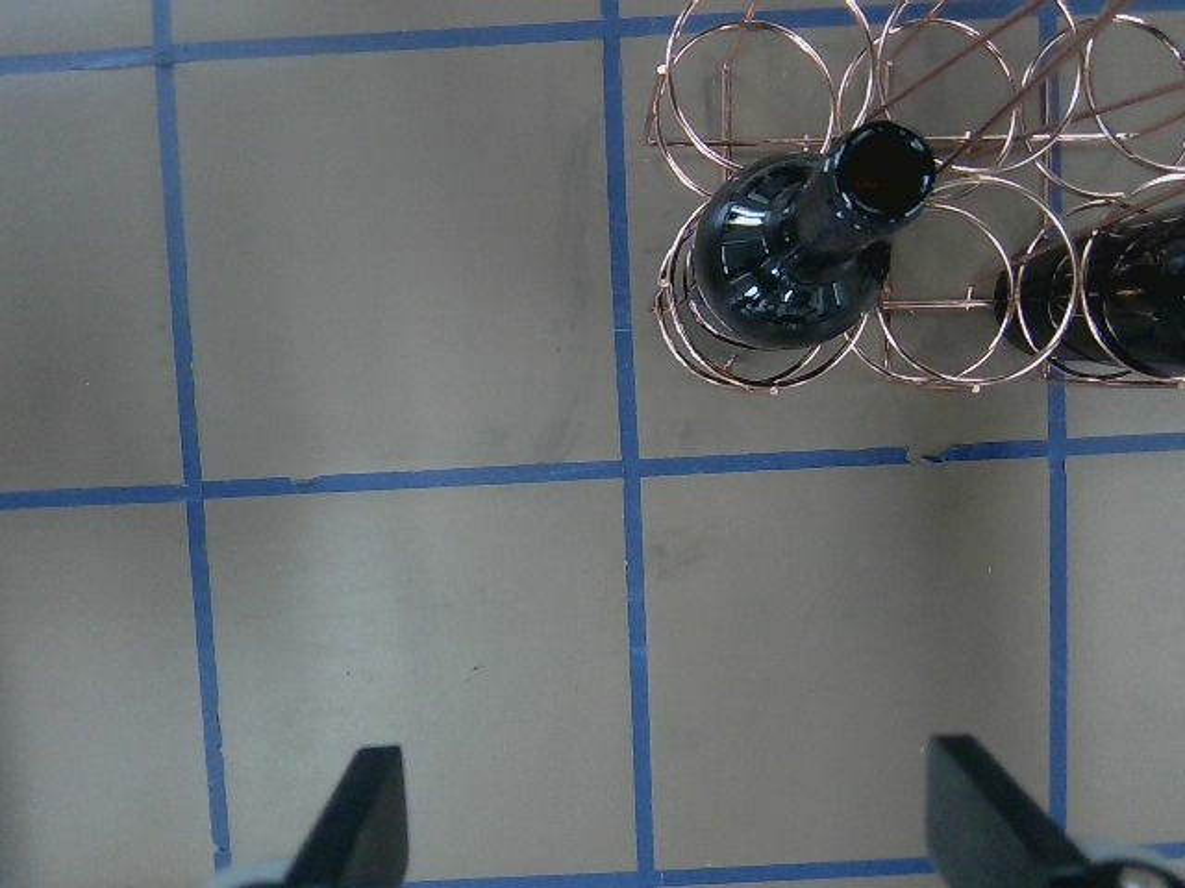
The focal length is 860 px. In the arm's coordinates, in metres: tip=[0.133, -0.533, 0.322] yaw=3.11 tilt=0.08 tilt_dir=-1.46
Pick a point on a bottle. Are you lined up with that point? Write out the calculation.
Bottle: pixel (791, 248)
Going straight down, the gripper lands at: (627, 541)
Error right in the image ≈ 0.050 m
Error up in the image ≈ 0.120 m
Image right, in the arm's axes = (cos(yaw), sin(yaw)) = (cos(3.11), sin(3.11)) = (-1.000, 0.032)
Image up, in the arm's axes = (-sin(yaw), cos(yaw)) = (-0.032, -1.000)
Move = error right * image right + error up * image up = 0.050 * (-1.000, 0.032) + 0.120 * (-0.032, -1.000) = (-0.054, -0.118) m
Target = tip + move = (0.133, -0.533) + (-0.054, -0.118) = (0.079, -0.651) m
Distance to move = sqrt((-0.054)^2 + (-0.118)^2) = 0.130 m
Lined up (within 0.02 m)? 0.130 >= 0.02, so no
